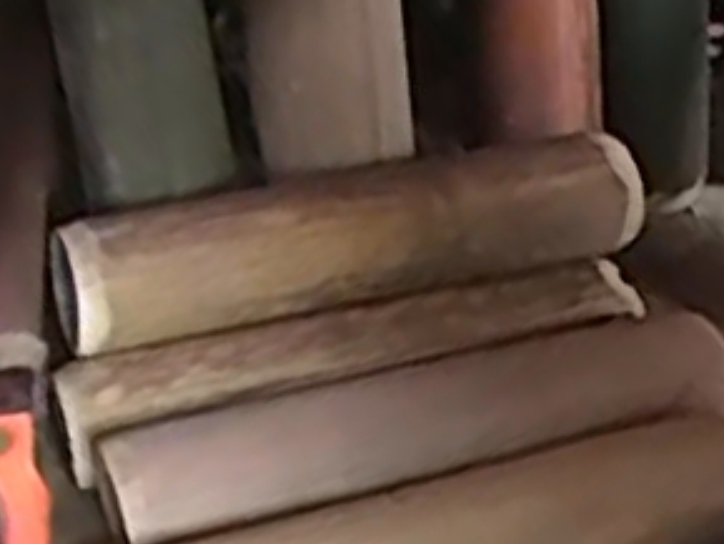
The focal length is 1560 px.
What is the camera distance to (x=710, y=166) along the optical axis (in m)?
0.85

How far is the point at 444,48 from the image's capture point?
1.02 metres

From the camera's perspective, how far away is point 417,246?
0.67m

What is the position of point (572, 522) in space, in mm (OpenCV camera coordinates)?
(78, 93, 584)

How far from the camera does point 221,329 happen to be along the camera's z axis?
657 millimetres

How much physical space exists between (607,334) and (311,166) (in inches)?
5.97

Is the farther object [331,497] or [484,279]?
[484,279]

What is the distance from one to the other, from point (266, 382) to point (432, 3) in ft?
1.36

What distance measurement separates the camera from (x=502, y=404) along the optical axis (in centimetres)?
62.5

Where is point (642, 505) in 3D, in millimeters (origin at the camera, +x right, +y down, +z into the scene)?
(104, 87, 592)

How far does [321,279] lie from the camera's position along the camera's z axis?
0.66 metres

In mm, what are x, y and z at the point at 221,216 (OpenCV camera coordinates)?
(-59, -23, 656)

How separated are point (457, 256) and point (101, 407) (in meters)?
0.17

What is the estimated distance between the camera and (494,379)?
0.64 metres

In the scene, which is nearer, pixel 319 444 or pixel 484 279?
pixel 319 444

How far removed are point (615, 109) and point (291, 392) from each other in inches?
9.98

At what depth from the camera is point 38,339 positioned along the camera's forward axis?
2.047 ft

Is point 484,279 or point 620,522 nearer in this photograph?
point 620,522

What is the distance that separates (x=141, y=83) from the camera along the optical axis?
28.42 inches

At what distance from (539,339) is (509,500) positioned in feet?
0.33

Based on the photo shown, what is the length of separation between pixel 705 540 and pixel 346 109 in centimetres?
24.5
